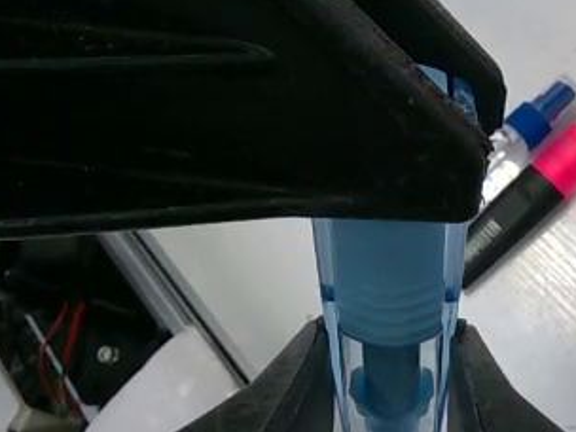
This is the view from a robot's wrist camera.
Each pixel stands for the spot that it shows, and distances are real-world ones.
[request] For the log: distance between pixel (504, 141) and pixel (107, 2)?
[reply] 31.4 centimetres
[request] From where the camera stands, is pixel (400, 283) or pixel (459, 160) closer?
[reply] pixel (459, 160)
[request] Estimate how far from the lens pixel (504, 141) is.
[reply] 38.3 centimetres
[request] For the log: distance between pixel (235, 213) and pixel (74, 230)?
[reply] 2.3 centimetres
